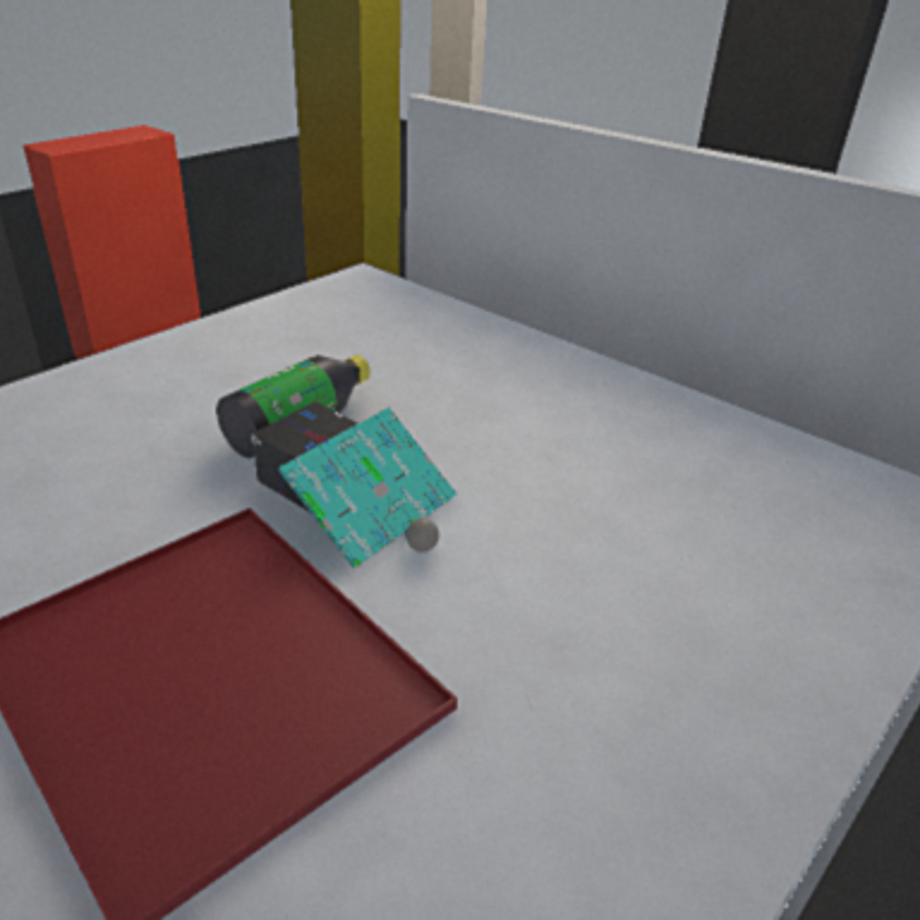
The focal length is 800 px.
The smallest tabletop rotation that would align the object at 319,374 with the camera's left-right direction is 51 deg.
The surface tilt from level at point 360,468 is 35 deg.
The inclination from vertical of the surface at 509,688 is 90 deg.
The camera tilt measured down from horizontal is 34 deg.
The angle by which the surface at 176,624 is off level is 0 deg.
